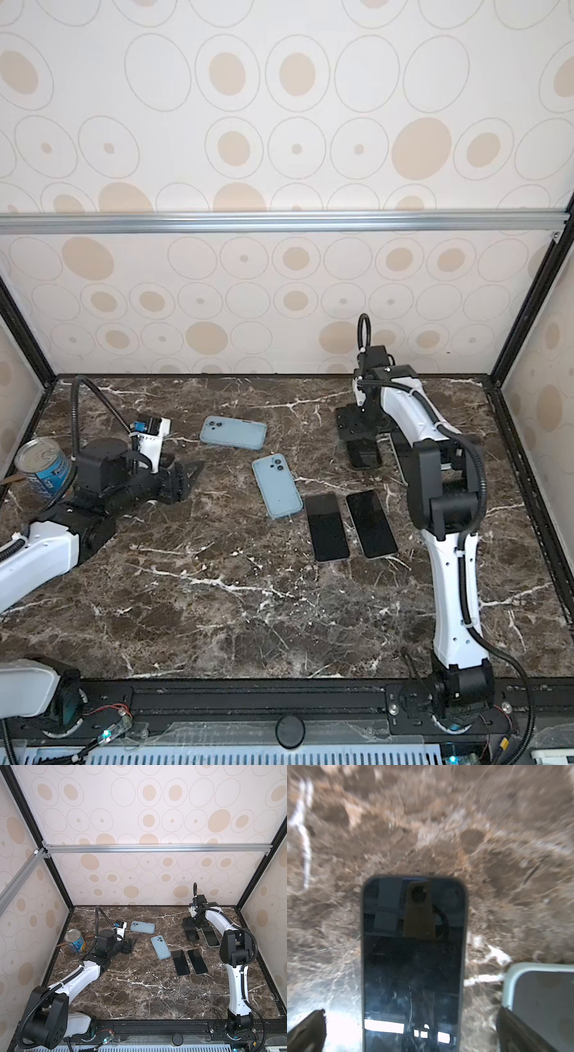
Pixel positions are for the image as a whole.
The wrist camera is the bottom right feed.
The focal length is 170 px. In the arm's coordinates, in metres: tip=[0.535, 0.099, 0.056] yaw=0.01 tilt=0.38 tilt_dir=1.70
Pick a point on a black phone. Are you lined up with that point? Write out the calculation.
Black phone: at (412, 970)
Where the gripper would land: (411, 985)
Error right in the picture ≈ 0.001 m
Error up in the picture ≈ 0.012 m
Picture right, in the arm's axes = (cos(yaw), sin(yaw)) = (cos(0.01), sin(0.01)) = (1.000, 0.010)
Picture up, in the arm's axes = (-sin(yaw), cos(yaw)) = (-0.010, 1.000)
Move = error right · picture right + error up · picture up = 0.001 · (1.000, 0.010) + 0.012 · (-0.010, 1.000) = (0.001, 0.012) m
Goal = tip + move = (0.535, 0.099) + (0.001, 0.012) = (0.536, 0.111) m
Distance to move = √(0.001² + 0.012²) = 0.012 m
Lined up (within 0.02 m)? 0.012 < 0.02, so yes
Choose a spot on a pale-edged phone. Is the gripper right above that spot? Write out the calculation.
Pale-edged phone: at (560, 1007)
Where the gripper would land: (411, 985)
Error right in the picture ≈ 0.107 m
Error up in the picture ≈ -0.011 m
Picture right, in the arm's axes = (cos(yaw), sin(yaw)) = (cos(0.01), sin(0.01)) = (1.000, 0.010)
Picture up, in the arm's axes = (-sin(yaw), cos(yaw)) = (-0.010, 1.000)
Move = error right · picture right + error up · picture up = 0.107 · (1.000, 0.010) + (-0.011) · (-0.010, 1.000) = (0.107, -0.010) m
Goal = tip + move = (0.535, 0.099) + (0.107, -0.010) = (0.642, 0.089) m
Distance to move = √(0.107² + (-0.010)²) = 0.107 m
Lined up (within 0.02 m)? 0.107 ≥ 0.02, so no
